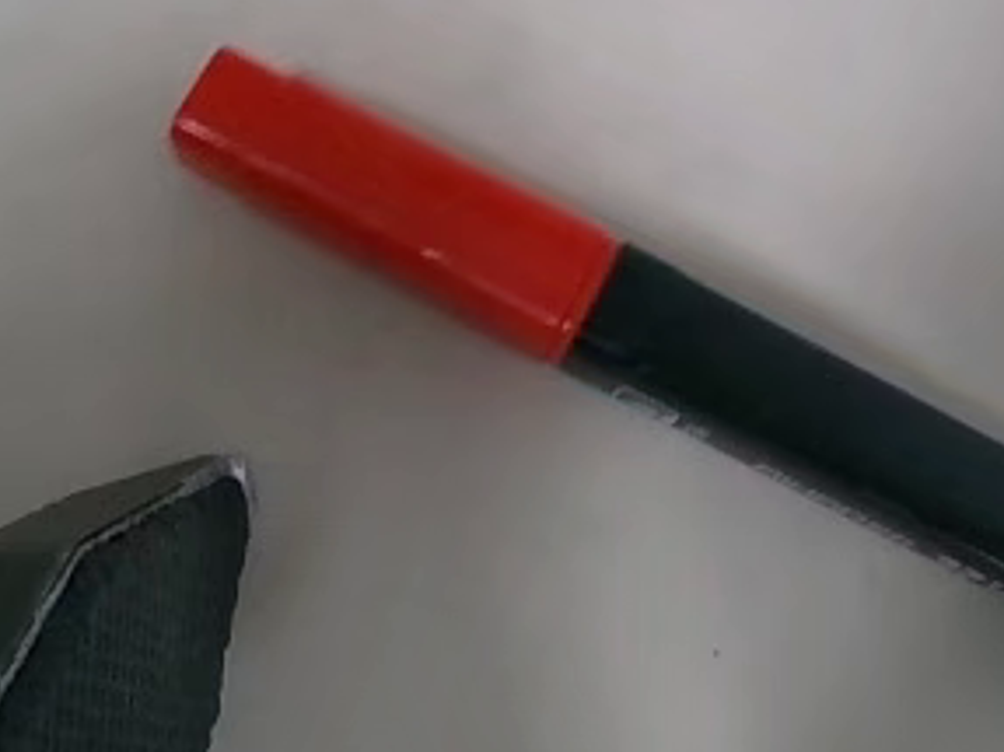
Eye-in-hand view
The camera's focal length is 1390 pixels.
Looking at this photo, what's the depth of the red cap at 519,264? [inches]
4.3 in

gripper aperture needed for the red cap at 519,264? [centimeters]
1.0 cm

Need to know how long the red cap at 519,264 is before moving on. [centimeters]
3.6 cm

